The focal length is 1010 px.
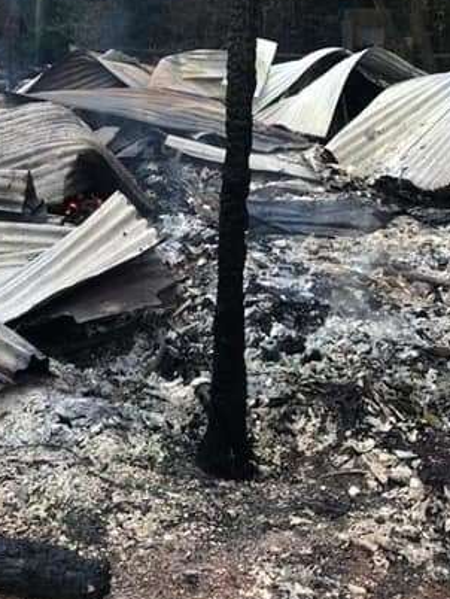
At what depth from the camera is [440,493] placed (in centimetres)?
325

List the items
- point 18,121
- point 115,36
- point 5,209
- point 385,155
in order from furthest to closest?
point 115,36
point 385,155
point 18,121
point 5,209

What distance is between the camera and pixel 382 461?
11.2 feet

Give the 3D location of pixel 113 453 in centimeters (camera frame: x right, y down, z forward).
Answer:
(-36, 50, 335)

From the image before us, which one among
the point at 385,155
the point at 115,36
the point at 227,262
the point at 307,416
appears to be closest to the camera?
the point at 227,262

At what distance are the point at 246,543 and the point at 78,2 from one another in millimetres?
17029

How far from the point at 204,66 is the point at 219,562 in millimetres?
8942

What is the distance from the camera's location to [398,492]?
3256 millimetres

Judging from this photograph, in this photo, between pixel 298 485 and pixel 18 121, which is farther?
pixel 18 121

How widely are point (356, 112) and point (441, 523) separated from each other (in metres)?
6.74

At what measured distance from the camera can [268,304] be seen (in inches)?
184

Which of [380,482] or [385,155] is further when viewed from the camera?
[385,155]

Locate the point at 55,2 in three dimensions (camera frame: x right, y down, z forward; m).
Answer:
(-3.20, -5.66, 18.54)

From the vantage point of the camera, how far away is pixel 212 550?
290 centimetres

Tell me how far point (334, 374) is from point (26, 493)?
1.41m

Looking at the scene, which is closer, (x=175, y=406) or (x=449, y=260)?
(x=175, y=406)

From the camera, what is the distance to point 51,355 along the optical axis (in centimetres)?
410

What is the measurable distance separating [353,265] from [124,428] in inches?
86.6

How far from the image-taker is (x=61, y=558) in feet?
8.80

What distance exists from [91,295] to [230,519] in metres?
1.42

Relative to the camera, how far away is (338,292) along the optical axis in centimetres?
492

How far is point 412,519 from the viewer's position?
123 inches

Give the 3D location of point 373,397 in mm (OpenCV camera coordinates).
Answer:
(529, 343, 3814)
